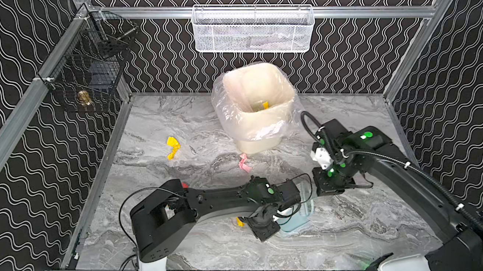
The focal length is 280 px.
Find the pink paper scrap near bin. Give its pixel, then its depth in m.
(243, 158), 1.000 m
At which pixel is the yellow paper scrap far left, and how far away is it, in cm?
(171, 141), 105.9 cm
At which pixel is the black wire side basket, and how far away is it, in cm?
(86, 76), 94.7 cm
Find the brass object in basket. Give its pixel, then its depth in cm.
(83, 97), 83.4 cm
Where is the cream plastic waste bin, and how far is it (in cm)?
(260, 96), 104.0 cm
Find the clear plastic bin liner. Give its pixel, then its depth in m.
(252, 102), 1.059 m
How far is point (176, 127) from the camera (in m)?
1.120
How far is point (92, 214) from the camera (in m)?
0.916
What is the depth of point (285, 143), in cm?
106.0
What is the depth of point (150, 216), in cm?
49.2
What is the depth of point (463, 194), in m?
0.831
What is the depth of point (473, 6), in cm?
80.5
